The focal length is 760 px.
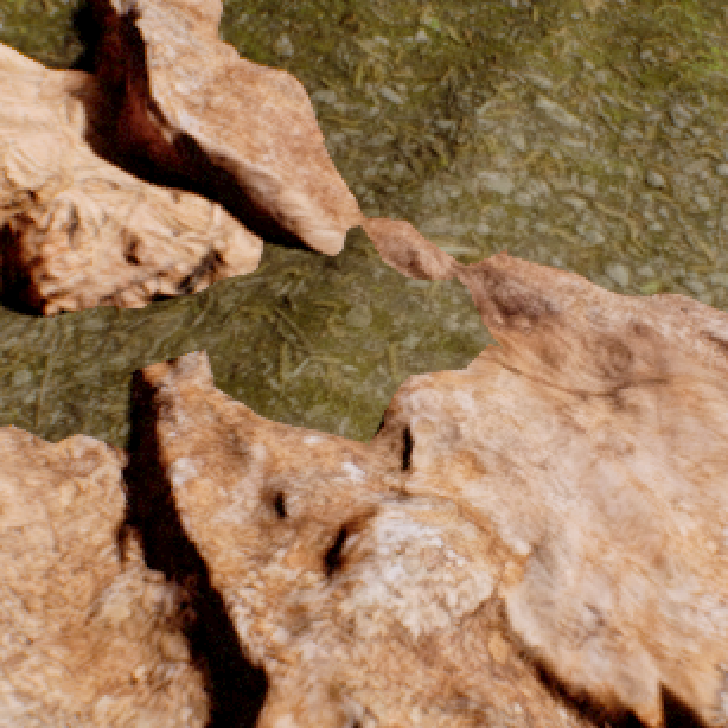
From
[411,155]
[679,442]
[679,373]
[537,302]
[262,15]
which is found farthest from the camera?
[262,15]

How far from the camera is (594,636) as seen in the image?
17.0m

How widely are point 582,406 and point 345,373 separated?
7.24m

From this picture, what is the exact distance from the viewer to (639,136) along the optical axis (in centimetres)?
2908

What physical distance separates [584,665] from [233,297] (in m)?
15.5

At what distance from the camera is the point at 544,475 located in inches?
799

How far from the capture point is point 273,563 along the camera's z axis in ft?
59.8

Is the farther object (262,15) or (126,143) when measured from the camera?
(262,15)

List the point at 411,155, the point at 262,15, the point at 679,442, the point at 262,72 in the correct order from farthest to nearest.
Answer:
the point at 262,15, the point at 262,72, the point at 411,155, the point at 679,442

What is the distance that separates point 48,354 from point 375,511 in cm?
1254

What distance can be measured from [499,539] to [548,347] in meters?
7.46

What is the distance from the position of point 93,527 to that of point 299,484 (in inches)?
210

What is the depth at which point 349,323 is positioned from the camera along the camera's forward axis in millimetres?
24160

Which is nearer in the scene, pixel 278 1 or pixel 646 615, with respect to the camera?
pixel 646 615

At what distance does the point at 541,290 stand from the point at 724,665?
12523 millimetres

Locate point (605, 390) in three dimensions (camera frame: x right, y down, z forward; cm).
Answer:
(758, 81, 2277)

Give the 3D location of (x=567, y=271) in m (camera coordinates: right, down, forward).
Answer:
(7.20, -3.24, 25.62)

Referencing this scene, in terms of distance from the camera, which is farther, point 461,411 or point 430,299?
point 430,299

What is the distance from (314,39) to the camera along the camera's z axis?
107 feet

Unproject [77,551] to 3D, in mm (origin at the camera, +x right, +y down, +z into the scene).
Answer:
(-6757, 4498, 20089)

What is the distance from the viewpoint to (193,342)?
24789 mm

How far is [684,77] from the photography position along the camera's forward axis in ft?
100

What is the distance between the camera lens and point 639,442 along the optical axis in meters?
21.2
